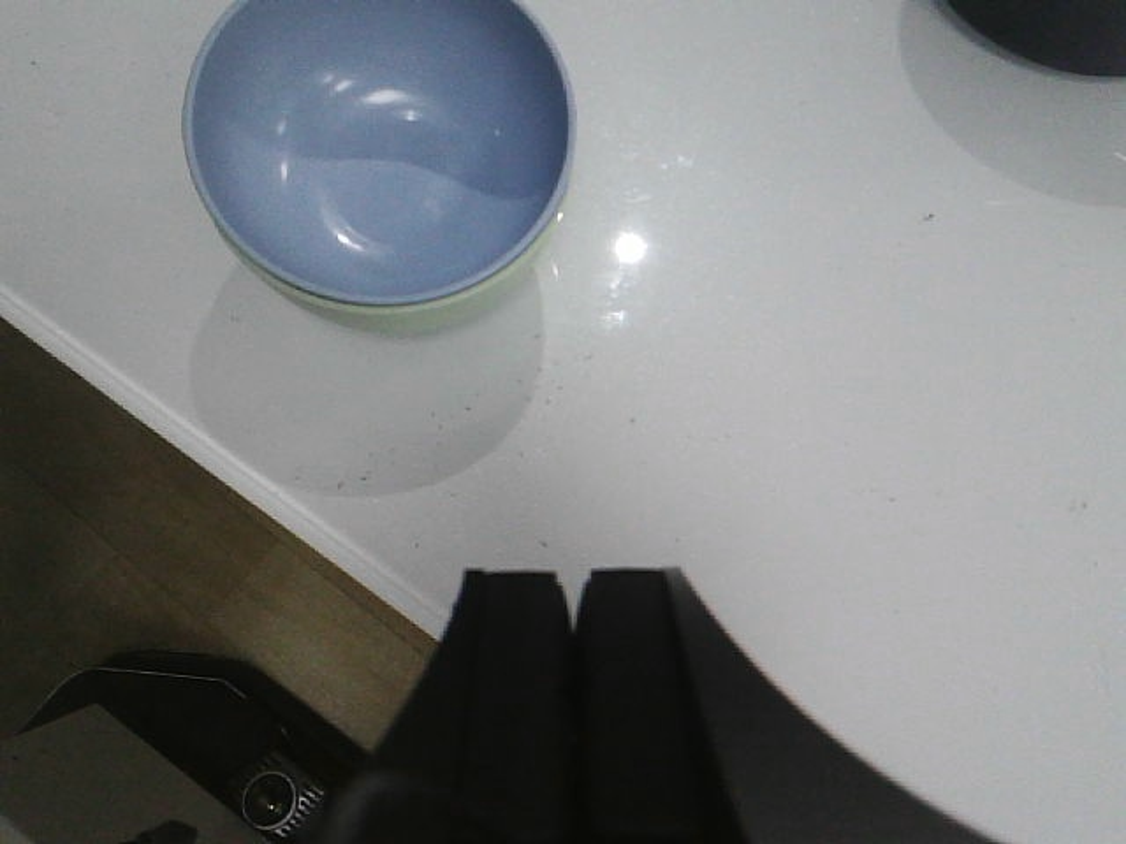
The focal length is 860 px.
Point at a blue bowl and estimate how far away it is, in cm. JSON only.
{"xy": [380, 145], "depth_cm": 35.9}
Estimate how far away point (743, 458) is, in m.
0.344
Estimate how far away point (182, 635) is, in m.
1.006
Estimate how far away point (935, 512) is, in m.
0.339
